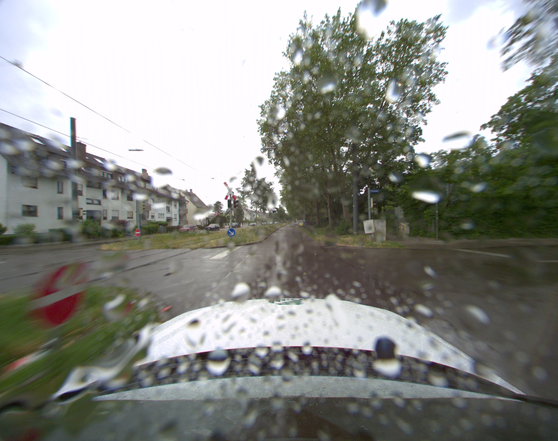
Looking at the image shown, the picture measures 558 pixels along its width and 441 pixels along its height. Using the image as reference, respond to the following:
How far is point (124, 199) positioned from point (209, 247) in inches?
1089

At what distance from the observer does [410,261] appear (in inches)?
292

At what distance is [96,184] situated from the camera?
89.8 feet

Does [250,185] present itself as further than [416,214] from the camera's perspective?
Yes

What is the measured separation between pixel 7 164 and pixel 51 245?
867cm

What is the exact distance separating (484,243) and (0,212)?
122 ft

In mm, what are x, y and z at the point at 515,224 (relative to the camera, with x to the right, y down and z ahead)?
(14510, 345, 13030)

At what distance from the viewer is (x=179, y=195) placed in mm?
48988

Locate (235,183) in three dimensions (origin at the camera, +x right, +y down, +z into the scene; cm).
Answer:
(-329, -243, 1440)

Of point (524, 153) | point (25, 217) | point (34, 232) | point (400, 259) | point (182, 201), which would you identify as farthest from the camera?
point (182, 201)

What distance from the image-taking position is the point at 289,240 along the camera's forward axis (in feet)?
57.3

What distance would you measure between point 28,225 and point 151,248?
13.4 m

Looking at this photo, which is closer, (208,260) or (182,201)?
(208,260)

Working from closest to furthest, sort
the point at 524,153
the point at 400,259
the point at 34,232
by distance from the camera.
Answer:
the point at 400,259 < the point at 524,153 < the point at 34,232

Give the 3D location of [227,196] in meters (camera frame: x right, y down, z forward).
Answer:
(-3.80, -1.56, 14.28)

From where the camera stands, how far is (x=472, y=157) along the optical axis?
48.5 feet

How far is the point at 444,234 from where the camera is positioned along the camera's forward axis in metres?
13.4

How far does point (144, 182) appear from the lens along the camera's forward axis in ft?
123

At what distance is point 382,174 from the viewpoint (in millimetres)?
19995

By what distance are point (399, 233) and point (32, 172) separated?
3443cm

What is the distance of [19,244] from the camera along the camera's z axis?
644 inches

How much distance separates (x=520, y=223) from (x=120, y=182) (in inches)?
1725

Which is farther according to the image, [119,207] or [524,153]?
[119,207]
